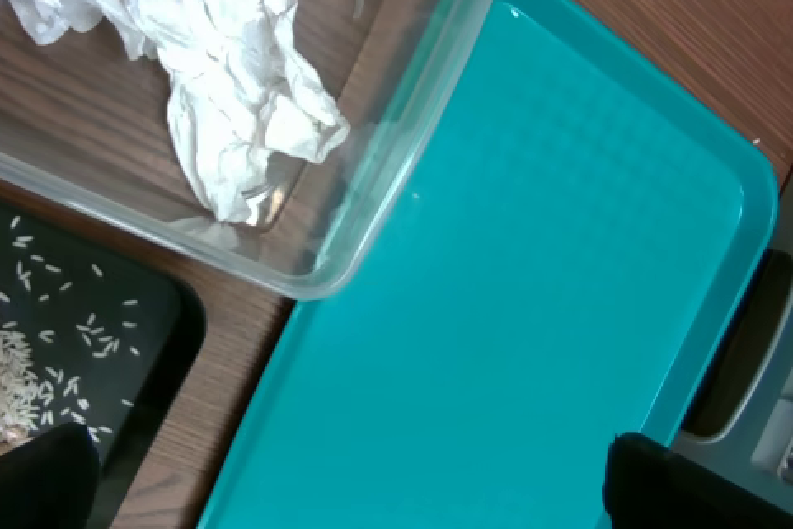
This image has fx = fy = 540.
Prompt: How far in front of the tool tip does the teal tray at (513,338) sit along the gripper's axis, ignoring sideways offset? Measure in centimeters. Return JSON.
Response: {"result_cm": 21.9}

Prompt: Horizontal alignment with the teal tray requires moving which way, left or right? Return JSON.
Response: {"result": "right"}

